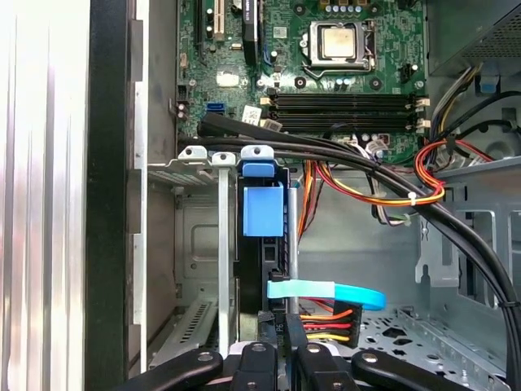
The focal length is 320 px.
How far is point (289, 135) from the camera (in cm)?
24.5
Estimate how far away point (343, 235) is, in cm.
32.7
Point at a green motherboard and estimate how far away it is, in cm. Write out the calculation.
Position in the image: (216, 75)
Opposite edges: (178, 67), (423, 67)
Size in pixels = 423 - 178 = 245 px
Actual size: about 24.2 cm
Depth = focal length * actual size / size in pixels = 320 * 24.2 / 245 = 31.6 cm
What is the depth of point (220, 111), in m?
0.309
